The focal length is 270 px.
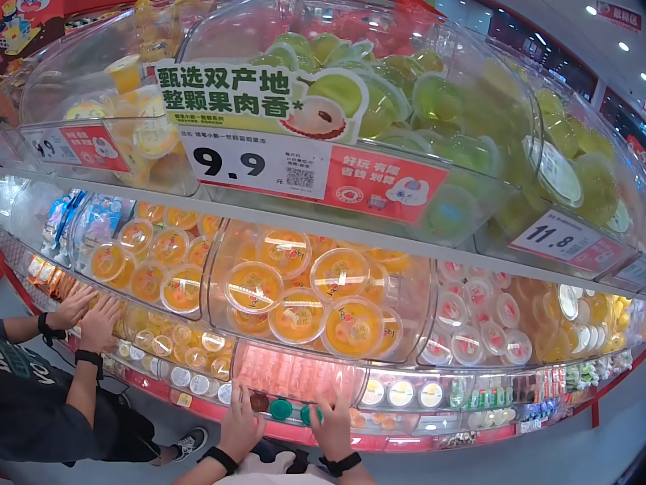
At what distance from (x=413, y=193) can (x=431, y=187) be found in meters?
0.014

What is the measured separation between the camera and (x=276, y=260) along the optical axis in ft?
1.183

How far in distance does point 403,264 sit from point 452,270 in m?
0.136

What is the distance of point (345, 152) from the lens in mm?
150

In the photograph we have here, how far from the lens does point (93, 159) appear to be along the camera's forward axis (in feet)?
0.590

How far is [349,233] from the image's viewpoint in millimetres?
238

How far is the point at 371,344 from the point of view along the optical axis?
0.978 feet

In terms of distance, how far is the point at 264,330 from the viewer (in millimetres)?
331

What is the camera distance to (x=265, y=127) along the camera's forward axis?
14.0 cm

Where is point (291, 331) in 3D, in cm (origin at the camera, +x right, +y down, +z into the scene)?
(-3.5, 10.4, 30.9)

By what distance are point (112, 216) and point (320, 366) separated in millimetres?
510

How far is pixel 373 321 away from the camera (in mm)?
308

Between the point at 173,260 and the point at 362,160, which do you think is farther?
the point at 173,260

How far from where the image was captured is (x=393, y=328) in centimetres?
32.8

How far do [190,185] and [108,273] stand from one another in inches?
9.53

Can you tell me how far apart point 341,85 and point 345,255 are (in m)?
0.254

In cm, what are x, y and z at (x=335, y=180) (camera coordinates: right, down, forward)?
(0.8, -4.0, 17.4)

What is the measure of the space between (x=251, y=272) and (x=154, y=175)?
17.3cm

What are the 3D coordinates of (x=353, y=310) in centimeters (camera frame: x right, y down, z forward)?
(3.6, 7.9, 31.0)
